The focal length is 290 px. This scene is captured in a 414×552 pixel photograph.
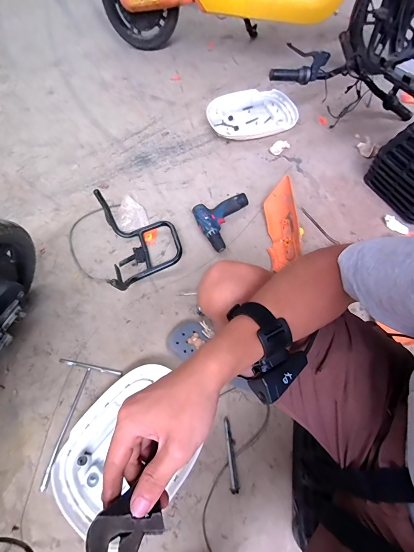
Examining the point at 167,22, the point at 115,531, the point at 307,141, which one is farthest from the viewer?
the point at 167,22

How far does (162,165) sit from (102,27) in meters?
1.09

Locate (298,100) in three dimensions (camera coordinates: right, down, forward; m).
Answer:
(0.396, -0.756, 1.242)

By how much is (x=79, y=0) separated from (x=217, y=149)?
1.48 meters

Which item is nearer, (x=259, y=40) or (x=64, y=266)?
(x=64, y=266)

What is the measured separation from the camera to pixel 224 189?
102.9 centimetres

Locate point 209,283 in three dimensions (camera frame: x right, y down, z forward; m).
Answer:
(0.004, 0.010, 0.386)

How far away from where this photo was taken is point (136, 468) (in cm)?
25.9

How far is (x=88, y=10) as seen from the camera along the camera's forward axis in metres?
1.63

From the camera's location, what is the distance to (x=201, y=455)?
2.219 ft

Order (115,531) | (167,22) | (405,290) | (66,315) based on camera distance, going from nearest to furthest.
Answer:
(115,531)
(405,290)
(66,315)
(167,22)

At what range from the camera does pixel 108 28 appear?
1.52m

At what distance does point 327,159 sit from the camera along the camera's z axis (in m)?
1.06

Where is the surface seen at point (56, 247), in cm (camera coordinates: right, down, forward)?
(-49.3, -9.3, 94.2)

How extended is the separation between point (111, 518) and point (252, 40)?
6.143 feet

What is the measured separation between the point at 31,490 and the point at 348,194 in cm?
121.5

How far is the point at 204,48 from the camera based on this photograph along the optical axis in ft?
4.69

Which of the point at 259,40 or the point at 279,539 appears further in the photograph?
the point at 259,40

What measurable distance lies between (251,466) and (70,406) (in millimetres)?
464

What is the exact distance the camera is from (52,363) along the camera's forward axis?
777 millimetres

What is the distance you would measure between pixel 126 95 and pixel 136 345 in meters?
1.13

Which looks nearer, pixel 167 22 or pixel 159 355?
pixel 159 355

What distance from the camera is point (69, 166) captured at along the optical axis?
1.11 m
